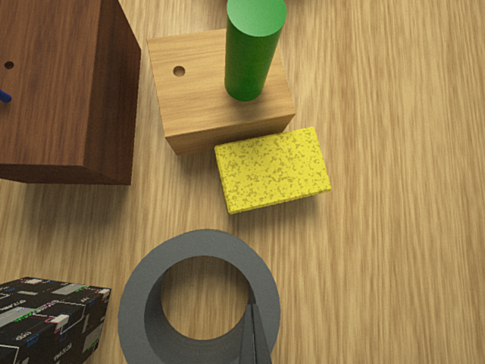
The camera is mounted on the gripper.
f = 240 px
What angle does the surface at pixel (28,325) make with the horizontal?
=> 90 deg.
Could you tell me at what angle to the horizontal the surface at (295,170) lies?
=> 0 deg.
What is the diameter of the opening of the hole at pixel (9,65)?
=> 5 mm.
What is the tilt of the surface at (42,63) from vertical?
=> 90 deg.
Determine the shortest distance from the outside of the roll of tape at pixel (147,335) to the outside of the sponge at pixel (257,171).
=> 16 mm.
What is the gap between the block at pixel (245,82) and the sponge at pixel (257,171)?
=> 7 mm.
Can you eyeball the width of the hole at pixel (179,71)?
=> 9 mm.
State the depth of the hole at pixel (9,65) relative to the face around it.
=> 3 mm.
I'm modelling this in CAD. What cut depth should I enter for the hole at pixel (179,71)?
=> 5 mm.
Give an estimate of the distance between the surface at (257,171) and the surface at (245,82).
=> 67 mm.
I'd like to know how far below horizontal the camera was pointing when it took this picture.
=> 80 deg.
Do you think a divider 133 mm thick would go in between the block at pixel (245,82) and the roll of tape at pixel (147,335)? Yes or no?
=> No.
